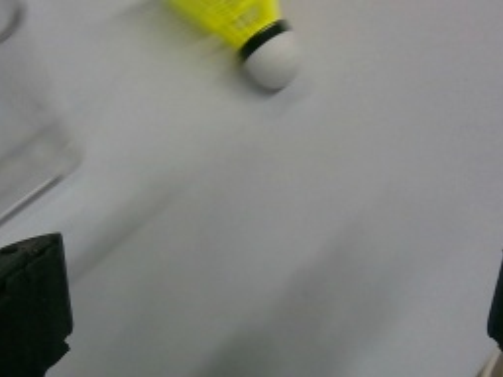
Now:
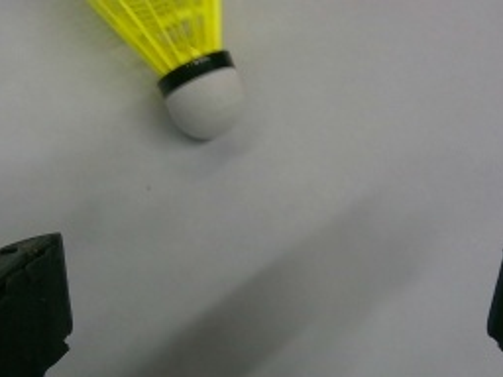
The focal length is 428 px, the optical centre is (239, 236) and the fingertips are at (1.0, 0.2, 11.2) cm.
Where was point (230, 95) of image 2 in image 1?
[291, 50]
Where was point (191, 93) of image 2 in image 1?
[262, 52]
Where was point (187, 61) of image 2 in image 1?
[256, 33]
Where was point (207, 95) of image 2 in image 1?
[274, 52]
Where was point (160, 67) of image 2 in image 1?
[238, 43]
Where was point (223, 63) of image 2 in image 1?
[282, 29]
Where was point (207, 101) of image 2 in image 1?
[275, 56]
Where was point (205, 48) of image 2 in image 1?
[266, 21]
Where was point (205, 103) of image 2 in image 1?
[274, 57]
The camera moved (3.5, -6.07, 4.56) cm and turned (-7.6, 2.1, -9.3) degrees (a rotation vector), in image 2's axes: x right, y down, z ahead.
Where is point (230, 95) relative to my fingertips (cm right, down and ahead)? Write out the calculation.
Same point in image 1: (291, 50)
Lens distortion: small
Without the rotation = (291, 50) rotated by (7.6, -2.1, 9.3) degrees = (314, -10)
Disparity in y = -10 - 95 = -105 px
Pixels from centre = -10 - 236 = -246 px
Depth = (focal length * move down - pixels from centre * move ahead) / disparity = (428 * (-6.07) - (-246) * 4.56) / (-105) = (-2597.96 - (-1121.76)) / (-105) = -1476.2 / (-105) = 14.1 cm
Right of the camera = (x - centre x) * depth / focal length = (230 - 239) * 14.1 / 428 = -0.3 cm
Down from the camera = (y - centre y) * depth / focal length = (95 - 236) * 14.1 / 428 = -4.6 cm
From the fingertips = (right, down, depth) - fingertips = (-0.3, -4.6, 14.1) - (1.0, 0.2, 11.2) = (-1.3, -4.8, 2.9) cm
Between the fingers? no
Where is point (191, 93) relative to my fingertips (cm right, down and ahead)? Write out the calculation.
Same point in image 1: (262, 52)
Lens distortion: small
Without the rotation = (262, 52) rotated by (7.6, -2.1, 9.3) degrees = (284, -13)
Disparity in y = -13 - 93 = -106 px
Pixels from centre = -13 - 236 = -249 px
Depth = (focal length * move down - pixels from centre * move ahead) / disparity = (428 * (-6.07) - (-249) * 4.56) / (-106) = (-2597.96 - (-1135.44)) / (-106) = -1462.52 / (-106) = 13.8 cm
Right of the camera = (x - centre x) * depth / focal length = (191 - 239) * 13.8 / 428 = -1.5 cm
Down from the camera = (y - centre y) * depth / focal length = (93 - 236) * 13.8 / 428 = -4.6 cm
From the fingertips = (right, down, depth) - fingertips = (-1.5, -4.6, 13.8) - (1.0, 0.2, 11.2) = (-2.5, -4.8, 2.6) cm
Between the fingers? no
